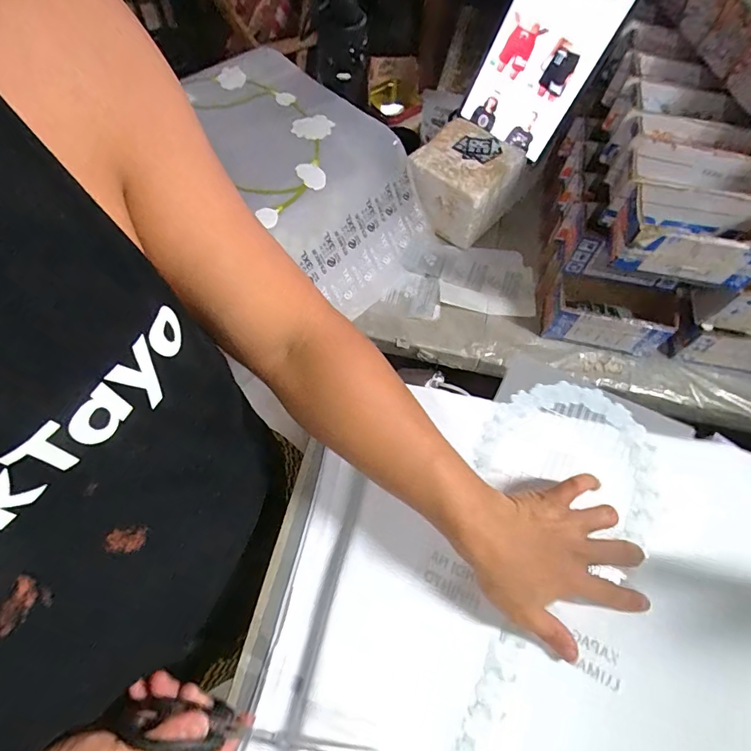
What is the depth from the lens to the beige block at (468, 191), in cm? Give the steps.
Opposite edges: (434, 232), (521, 150)
Physical span parallel to the image plane ≈ 19.8 cm
Span in pixels = sqrt((521 - 434)^2 + (232 - 150)^2) = 120 px
Focal length ≈ 440 px
Distance from the camera = focal length * physical span / span in pixels = 440 * 19.8 / 120 = 72.6 cm
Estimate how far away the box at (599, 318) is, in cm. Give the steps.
Opposite edges: (537, 296), (678, 323)
Physical span parallel to the image plane ≈ 20.7 cm
Span in pixels = sqrt((678 - 537)^2 + (323 - 296)^2) = 144 px
Distance from the camera = focal length * physical span / span in pixels = 440 * 20.7 / 144 = 63.2 cm
